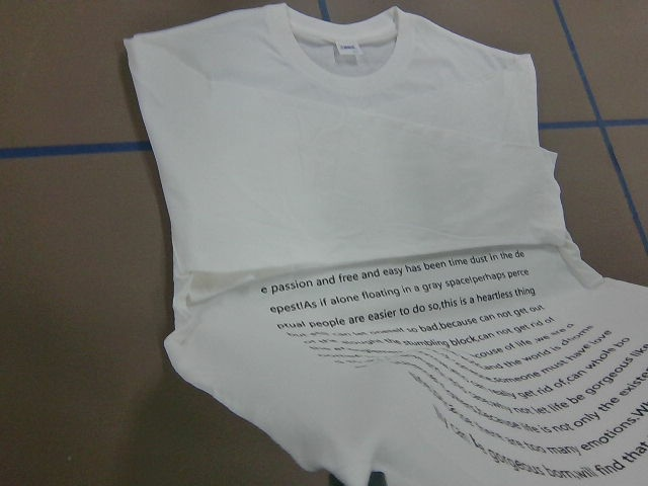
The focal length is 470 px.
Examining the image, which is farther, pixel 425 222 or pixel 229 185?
pixel 425 222

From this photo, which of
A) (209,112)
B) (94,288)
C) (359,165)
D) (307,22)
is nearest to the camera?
(94,288)

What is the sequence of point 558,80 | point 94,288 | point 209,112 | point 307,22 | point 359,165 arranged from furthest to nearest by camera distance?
point 558,80, point 307,22, point 359,165, point 209,112, point 94,288

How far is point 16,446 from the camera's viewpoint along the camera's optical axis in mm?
373

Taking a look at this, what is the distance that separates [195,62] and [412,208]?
0.29 meters

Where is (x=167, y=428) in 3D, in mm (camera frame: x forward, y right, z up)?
(408, -136, -159)

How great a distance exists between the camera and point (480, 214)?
57.0 centimetres

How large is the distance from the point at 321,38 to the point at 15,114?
340 mm

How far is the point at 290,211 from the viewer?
49.5 centimetres

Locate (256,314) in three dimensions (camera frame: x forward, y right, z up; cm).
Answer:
(45.3, -6.5, -6.6)

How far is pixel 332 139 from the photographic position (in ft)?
1.76

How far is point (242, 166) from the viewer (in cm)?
49.3

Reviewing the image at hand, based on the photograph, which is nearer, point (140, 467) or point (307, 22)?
point (140, 467)

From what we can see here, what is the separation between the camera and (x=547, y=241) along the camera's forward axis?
1.934 ft

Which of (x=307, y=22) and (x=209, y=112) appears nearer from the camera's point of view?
(x=209, y=112)

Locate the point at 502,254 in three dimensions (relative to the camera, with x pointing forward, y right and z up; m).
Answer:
(0.564, 0.213, -0.011)

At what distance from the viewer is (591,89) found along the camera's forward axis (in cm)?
70.2

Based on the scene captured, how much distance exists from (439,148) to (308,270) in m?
0.24

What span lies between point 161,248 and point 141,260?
21 millimetres

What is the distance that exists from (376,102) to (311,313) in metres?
0.27

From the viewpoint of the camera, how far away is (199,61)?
1.678 feet

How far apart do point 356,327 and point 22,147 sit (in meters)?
0.36

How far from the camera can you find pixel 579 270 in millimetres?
591
